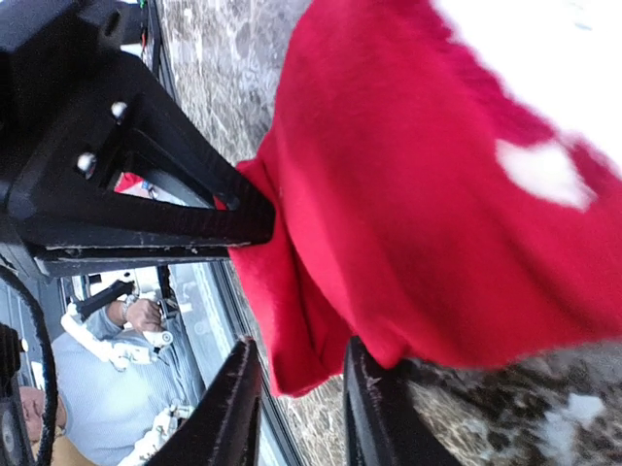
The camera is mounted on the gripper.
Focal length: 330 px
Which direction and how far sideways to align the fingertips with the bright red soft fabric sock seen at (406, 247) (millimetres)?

Roughly 19 mm right for the bright red soft fabric sock seen at (406, 247).

